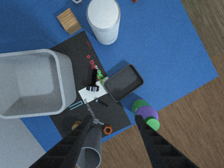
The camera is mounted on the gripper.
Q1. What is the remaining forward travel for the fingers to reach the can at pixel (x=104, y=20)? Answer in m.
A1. 0.099 m

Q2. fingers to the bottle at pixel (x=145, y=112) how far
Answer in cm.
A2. 15.0 cm

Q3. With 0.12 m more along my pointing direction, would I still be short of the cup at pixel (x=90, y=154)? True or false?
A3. True

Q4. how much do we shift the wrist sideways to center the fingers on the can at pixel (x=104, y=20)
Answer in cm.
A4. Left: 1.8 cm

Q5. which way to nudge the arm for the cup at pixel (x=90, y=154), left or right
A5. Left

